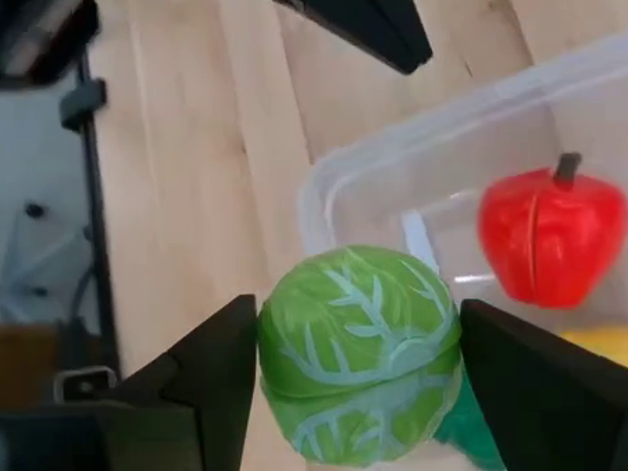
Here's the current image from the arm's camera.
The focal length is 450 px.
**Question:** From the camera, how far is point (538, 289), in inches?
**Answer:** The depth is 7.6 inches.

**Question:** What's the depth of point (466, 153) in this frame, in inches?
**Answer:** Its depth is about 9.7 inches.

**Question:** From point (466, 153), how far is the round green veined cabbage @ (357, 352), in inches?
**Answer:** I get 7.4 inches.

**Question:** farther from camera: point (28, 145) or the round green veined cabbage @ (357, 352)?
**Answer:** Point (28, 145) is the farther one.

